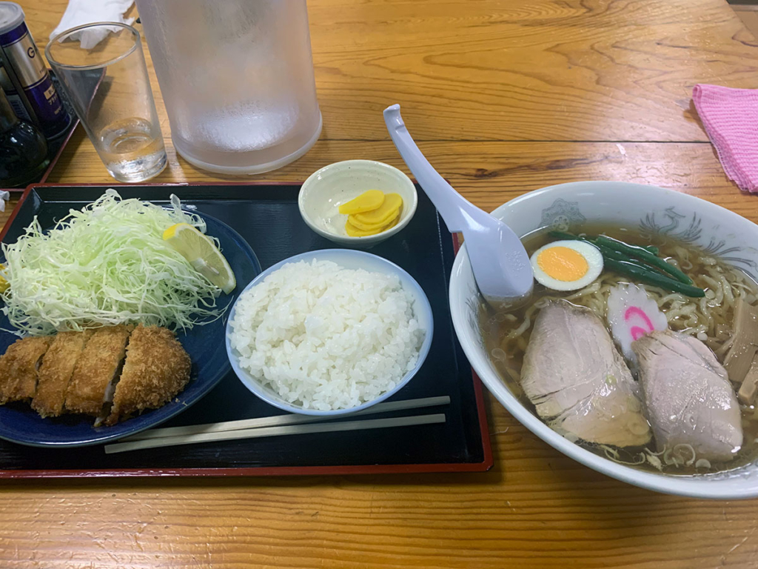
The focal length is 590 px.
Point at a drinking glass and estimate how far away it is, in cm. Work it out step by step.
Position in the image: (112, 98)
Edge pixels: (81, 27), (146, 178)
Apparent size = √((146 − 81)² + (178 − 27)²) = 164 px
Physical size ≈ 12.9 cm
Distance = focal length × physical size ÷ apparent size = 590 × 12.9 ÷ 164 = 46.4 cm
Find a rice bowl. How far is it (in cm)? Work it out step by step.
Position in the image: (329, 332)
Edge pixels: (228, 348), (430, 316)
Apparent size = √((430 − 228)² + (348 − 316)²) = 205 px
Physical size ≈ 12.1 cm
Distance = focal length × physical size ÷ apparent size = 590 × 12.1 ÷ 205 = 34.8 cm
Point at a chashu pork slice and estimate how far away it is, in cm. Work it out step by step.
Position in the image: (582, 379)
Edge pixels: (540, 311), (626, 446)
Apparent size = √((626 − 540)² + (446 − 311)²) = 160 px
Physical size ≈ 8.2 cm
Distance = focal length × physical size ÷ apparent size = 590 × 8.2 ÷ 160 = 30.2 cm
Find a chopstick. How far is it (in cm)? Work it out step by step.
Position in the image: (278, 433)
Edge pixels: (105, 446), (444, 416)
Apparent size = √((444 − 105)² + (446 − 416)²) = 340 px
Physical size ≈ 18.6 cm
Distance = focal length × physical size ÷ apparent size = 590 × 18.6 ÷ 340 = 32.3 cm
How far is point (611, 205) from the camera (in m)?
0.349
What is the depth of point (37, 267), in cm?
38.6
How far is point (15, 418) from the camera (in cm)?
32.8
